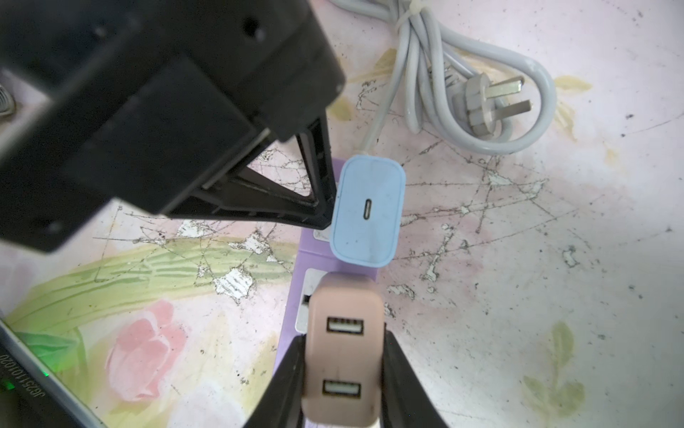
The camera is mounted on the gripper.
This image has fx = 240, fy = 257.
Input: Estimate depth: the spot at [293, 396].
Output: Roughly 7.0 centimetres.
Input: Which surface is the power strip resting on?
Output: A cracked, flower-patterned surface
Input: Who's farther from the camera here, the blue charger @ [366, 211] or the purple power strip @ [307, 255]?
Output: The purple power strip, by depth.
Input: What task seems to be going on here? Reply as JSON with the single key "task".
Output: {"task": "plugging chargers into or unplugging them from a power strip"}
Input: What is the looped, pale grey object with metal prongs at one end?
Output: A power cord with a plug
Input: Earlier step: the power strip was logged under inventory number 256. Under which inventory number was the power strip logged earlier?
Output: 256
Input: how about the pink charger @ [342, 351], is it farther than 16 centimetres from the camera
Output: No
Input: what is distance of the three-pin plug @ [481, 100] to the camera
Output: 14.5 centimetres, roughly.
